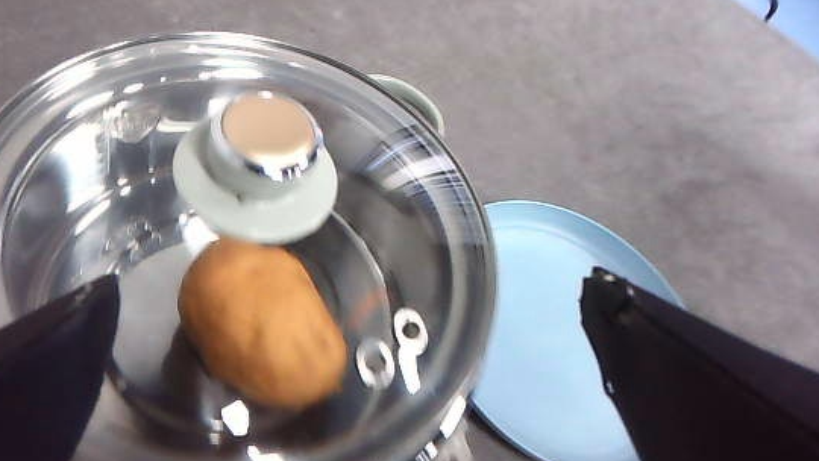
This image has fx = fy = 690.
[request] What's the minimum gripper opening that fits around the potato seen at (263, 331)? Say it as you would aloud.
[reply] sixty-four millimetres
[request] how long the potato seen at (263, 331) in real life
Say it as you would aloud.
[reply] ninety-one millimetres
[request] closer one? the plate seen at (540, 395) / the lid seen at (67, 199)
[reply] the lid
[request] How far is it from the lid seen at (67, 199) over to the potato seen at (263, 331)? Say it as you would aloud.
[reply] one hundred nineteen millimetres
